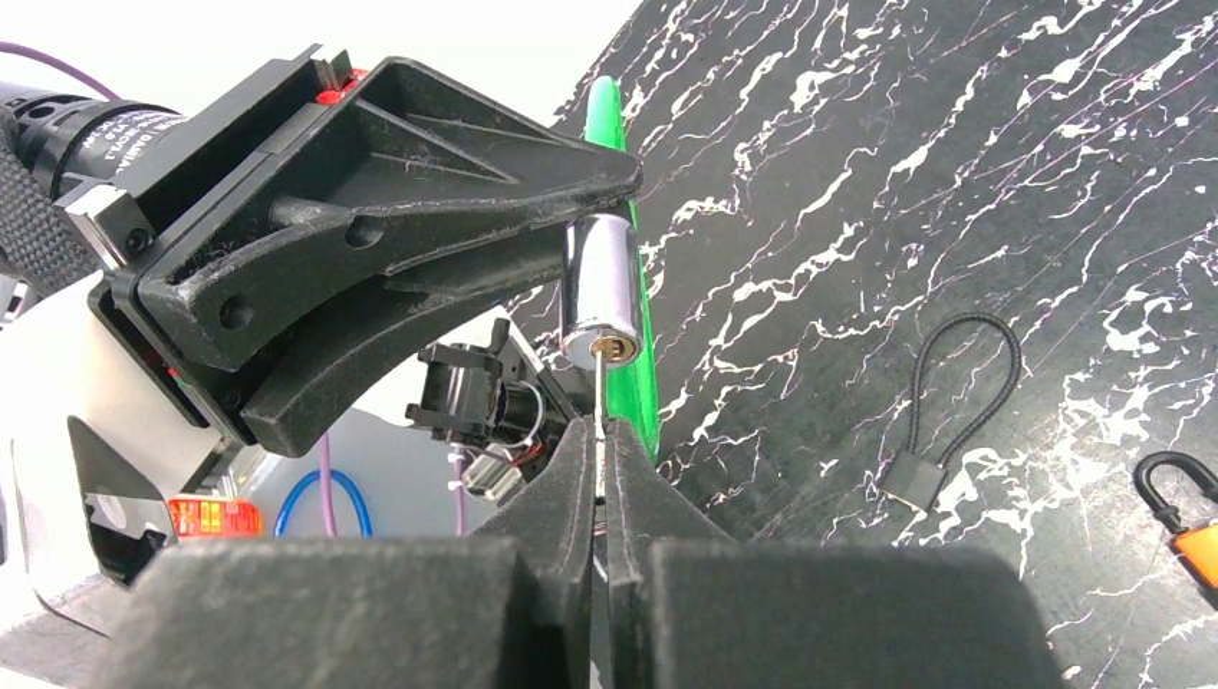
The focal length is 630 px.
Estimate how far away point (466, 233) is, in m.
0.16
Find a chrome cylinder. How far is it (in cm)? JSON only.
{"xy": [602, 307], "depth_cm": 15.4}
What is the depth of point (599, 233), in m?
0.17
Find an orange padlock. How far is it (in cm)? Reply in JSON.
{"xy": [1189, 541], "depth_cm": 32.4}
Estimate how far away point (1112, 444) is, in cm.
36.5
